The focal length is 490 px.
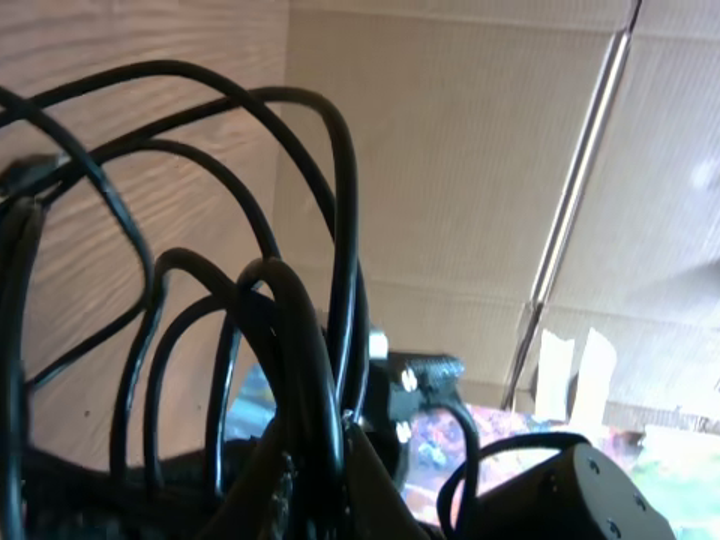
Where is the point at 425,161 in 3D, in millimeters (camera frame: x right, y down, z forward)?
(91, -154, 700)

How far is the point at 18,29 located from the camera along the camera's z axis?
200 millimetres

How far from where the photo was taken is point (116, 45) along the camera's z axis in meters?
0.272

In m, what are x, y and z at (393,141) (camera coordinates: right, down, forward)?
(0.046, -0.180, 0.691)

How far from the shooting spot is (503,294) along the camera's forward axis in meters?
0.785

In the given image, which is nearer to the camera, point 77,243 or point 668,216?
point 77,243

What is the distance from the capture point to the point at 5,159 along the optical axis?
0.679 feet

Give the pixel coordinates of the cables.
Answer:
[294, 425]

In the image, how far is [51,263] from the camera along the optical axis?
25.1 cm

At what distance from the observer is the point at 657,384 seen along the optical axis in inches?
32.91

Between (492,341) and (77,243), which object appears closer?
(77,243)

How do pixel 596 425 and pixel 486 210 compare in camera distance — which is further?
pixel 596 425

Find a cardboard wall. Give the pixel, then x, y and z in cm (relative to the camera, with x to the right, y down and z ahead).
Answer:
(473, 150), at (15.5, -16.5, 68.6)

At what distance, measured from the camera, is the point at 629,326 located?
0.791 m

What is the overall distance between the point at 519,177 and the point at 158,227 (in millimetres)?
511

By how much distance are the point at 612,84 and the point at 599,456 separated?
0.570 m

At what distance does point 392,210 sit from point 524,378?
14.94 inches

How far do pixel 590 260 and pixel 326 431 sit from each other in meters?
0.750

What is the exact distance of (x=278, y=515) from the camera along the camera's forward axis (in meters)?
0.063
